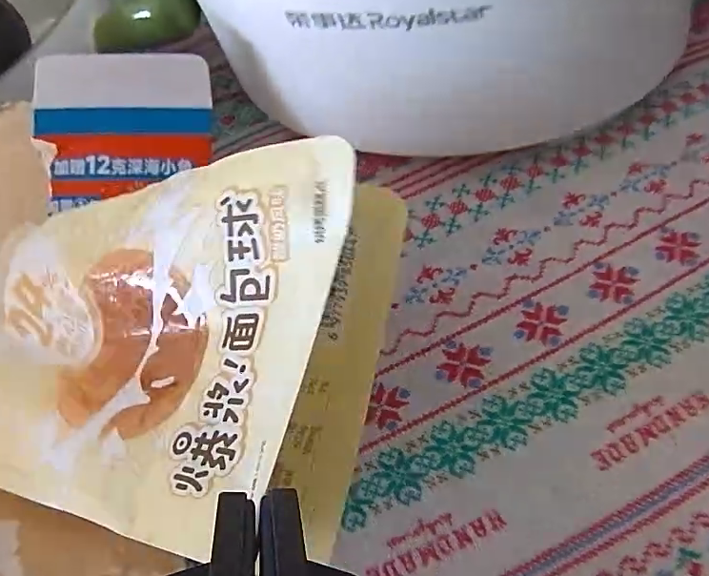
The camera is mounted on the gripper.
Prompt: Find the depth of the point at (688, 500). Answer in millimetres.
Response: 174 mm

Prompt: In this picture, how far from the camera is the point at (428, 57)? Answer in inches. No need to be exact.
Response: 9 in

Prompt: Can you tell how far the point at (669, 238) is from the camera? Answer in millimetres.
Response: 225 mm

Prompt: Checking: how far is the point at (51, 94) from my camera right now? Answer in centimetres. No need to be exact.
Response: 23 cm

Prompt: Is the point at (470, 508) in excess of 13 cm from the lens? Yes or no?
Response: Yes

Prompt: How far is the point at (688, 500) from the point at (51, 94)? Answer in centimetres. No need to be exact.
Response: 26 cm

